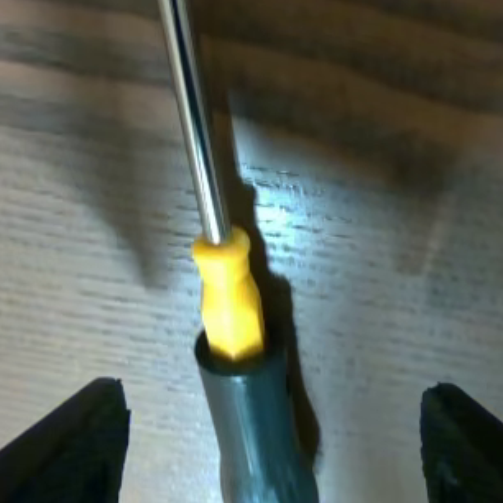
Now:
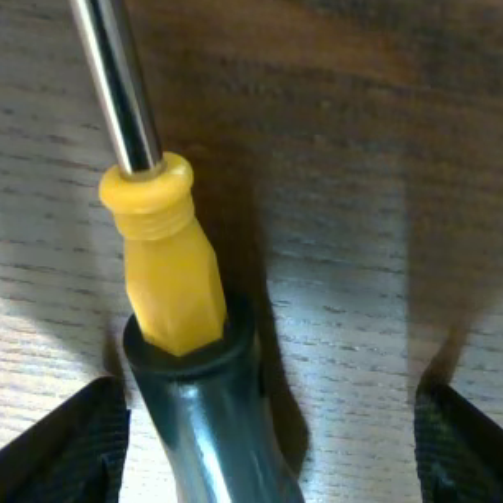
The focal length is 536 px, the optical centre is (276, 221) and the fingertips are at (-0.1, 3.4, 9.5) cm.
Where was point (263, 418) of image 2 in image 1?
[288, 413]
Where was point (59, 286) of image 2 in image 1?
[145, 314]
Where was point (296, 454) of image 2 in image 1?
[311, 445]
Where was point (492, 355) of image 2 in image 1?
[456, 369]
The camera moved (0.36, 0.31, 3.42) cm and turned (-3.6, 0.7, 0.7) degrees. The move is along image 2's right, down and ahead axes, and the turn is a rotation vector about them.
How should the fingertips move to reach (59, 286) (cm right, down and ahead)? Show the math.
Same point in image 1: (145, 314)
Lens distortion: small
Without the rotation = (145, 314) rotated by (3.6, -0.7, -0.7) degrees = (140, 281)
Parallax in x = 140 - 59 = 81 px
Pixels from centre = 140 - 276 = -136 px
Depth = (focal length * move right - pixels from centre * move ahead) / parallax = (536 * 0.36 - (-136) * 3.42) / 81 = (192.96 - (-465.12)) / 81 = 658.08 / 81 = 8.1 cm
Right of the camera = (x - centre x) * depth / focal length = (59 - 276) * 8.1 / 536 = -3.3 cm
Down from the camera = (y - centre y) * depth / focal length = (286 - 221) * 8.1 / 536 = 1.0 cm
Offset = (right, down, depth) - fingertips = (-3.3, 1.0, 8.1) - (-0.1, 3.4, 9.5) = (-3.2, -2.4, -1.4) cm
Between the fingers? no
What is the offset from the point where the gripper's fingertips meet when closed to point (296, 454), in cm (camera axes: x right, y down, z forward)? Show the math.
Same point in image 1: (311, 445)
Lens distortion: small
Without the rotation = (311, 445) rotated by (3.6, -0.7, -0.7) degrees = (306, 406)
Parallax in y = 406 - 454 = -48 px
Pixels from centre = 406 - 221 = 185 px
Depth = (focal length * move down - pixels from centre * move ahead) / parallax = (536 * 0.31 - 185 * 3.42) / (-48) = (166.16 - 632.7) / (-48) = -466.54 / (-48) = 9.7 cm
Right of the camera = (x - centre x) * depth / focal length = (296 - 276) * 9.7 / 536 = 0.4 cm
Down from the camera = (y - centre y) * depth / focal length = (454 - 221) * 9.7 / 536 = 4.2 cm
Offset = (right, down, depth) - fingertips = (0.4, 4.2, 9.7) - (-0.1, 3.4, 9.5) = (0.5, 0.8, 0.2) cm
Between the fingers? yes
